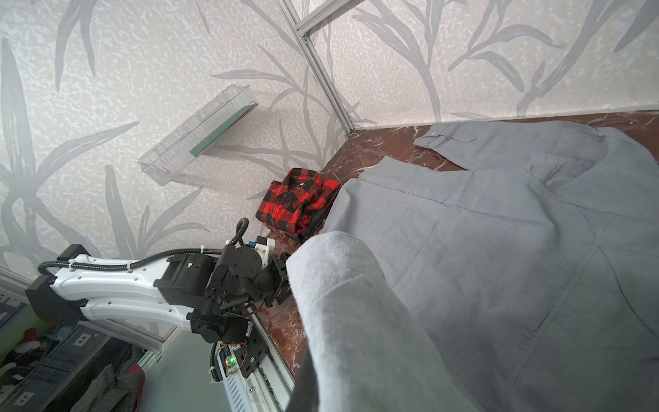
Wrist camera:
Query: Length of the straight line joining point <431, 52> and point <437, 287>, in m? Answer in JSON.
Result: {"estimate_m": 0.548}
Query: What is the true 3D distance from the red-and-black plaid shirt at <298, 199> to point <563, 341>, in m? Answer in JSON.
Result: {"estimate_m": 0.586}
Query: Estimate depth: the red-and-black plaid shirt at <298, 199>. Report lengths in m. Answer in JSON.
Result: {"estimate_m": 0.705}
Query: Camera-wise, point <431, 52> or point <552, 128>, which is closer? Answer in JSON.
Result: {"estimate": "point <552, 128>"}
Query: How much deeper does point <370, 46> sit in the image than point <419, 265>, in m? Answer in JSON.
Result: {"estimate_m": 0.257}
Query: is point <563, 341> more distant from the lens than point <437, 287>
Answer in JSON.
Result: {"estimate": false}
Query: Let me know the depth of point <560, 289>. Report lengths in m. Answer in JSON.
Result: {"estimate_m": 0.309}
